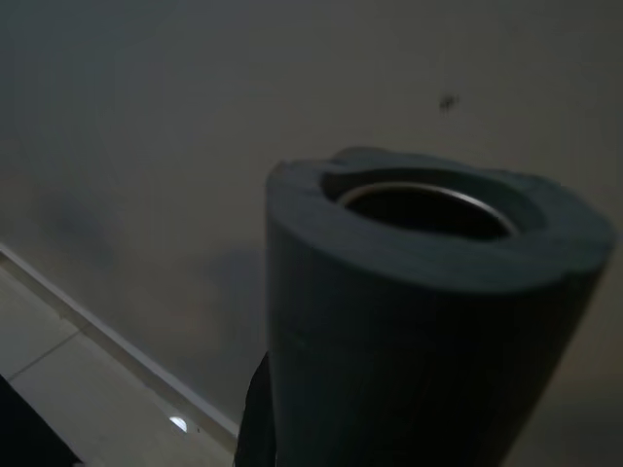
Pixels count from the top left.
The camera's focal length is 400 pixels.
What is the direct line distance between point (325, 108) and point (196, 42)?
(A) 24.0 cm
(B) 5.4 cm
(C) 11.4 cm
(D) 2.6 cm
C
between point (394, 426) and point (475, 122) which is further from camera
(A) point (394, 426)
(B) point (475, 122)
B
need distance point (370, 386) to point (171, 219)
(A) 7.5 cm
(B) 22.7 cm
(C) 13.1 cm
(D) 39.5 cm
D
